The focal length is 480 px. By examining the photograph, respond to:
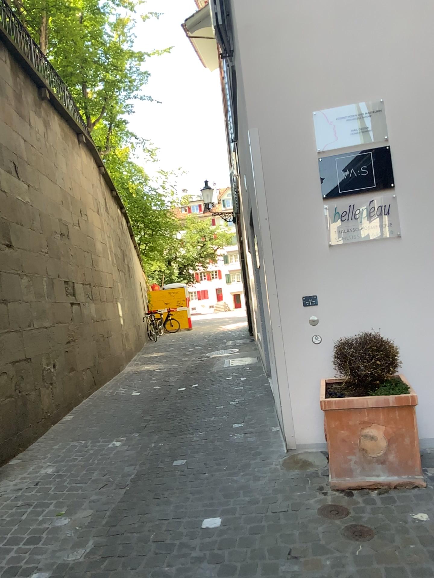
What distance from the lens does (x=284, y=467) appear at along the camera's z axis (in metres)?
3.32

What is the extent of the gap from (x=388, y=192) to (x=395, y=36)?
1.13 meters

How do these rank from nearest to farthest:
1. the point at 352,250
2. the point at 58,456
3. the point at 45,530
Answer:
the point at 45,530, the point at 352,250, the point at 58,456

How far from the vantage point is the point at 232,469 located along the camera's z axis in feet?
11.2

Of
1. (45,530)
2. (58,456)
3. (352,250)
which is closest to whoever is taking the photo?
(45,530)

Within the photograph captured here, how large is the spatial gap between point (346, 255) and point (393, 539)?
191 cm

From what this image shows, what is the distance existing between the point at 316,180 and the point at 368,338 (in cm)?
127

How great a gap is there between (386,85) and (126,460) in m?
3.51

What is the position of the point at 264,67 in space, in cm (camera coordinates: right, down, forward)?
(36, -169, 367)

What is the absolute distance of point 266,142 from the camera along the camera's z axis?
3.67 m

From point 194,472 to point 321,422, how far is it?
0.99 meters

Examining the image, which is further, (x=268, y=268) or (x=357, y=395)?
(x=268, y=268)

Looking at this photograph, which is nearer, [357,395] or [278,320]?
[357,395]

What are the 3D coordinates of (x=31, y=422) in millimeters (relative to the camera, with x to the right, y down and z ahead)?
(-1857, 1347, 4773)

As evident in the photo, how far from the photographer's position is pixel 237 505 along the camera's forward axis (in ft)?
9.37

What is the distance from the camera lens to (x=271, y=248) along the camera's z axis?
3.65 meters

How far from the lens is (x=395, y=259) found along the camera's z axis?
11.3 feet

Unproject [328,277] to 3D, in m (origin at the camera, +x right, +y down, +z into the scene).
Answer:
(0.82, -0.07, 3.57)

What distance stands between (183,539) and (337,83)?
322 centimetres

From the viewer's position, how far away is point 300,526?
100.0 inches

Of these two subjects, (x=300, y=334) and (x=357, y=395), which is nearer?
(x=357, y=395)

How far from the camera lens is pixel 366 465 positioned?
9.52 feet

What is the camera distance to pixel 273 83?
366 centimetres
